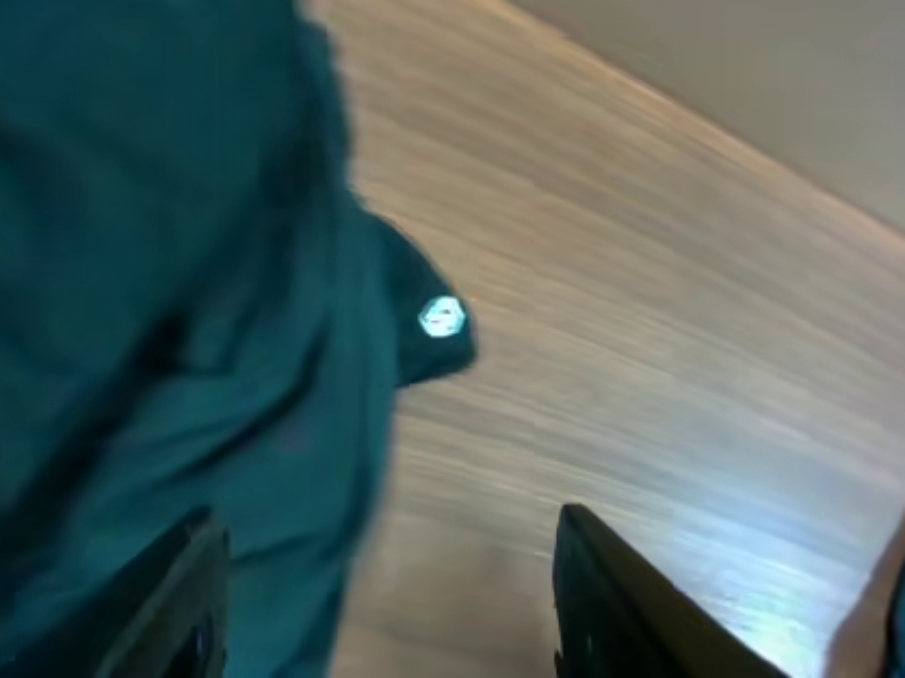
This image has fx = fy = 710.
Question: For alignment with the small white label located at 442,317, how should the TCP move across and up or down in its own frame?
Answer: right: 2 centimeters, down: 8 centimeters

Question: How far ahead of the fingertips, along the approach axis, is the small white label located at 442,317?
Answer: 21 centimeters

